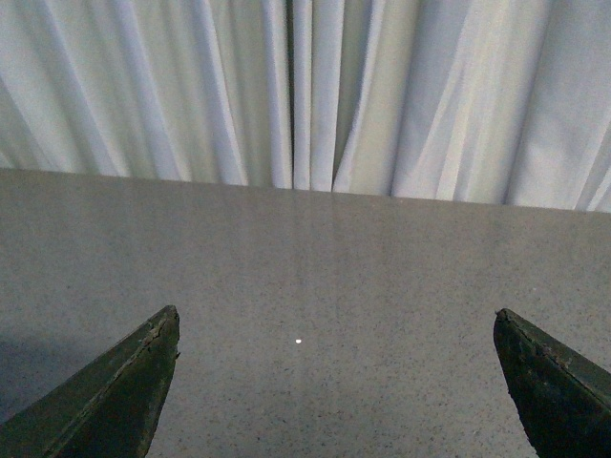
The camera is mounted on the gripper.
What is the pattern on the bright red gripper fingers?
The fingers are black, not red.
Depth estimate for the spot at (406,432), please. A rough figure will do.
31 centimeters
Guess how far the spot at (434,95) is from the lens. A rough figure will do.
53 centimeters
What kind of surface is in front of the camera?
It is a plain, flat, grey-brown surface with a few small specks.
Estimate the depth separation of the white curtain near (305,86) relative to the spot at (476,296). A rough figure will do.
14 centimeters
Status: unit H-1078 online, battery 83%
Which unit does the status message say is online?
H-1078
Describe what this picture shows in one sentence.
Two black gripper fingers reach in from the lower corners over an empty, grey-brown surface, with a pale curtain hanging behind it.
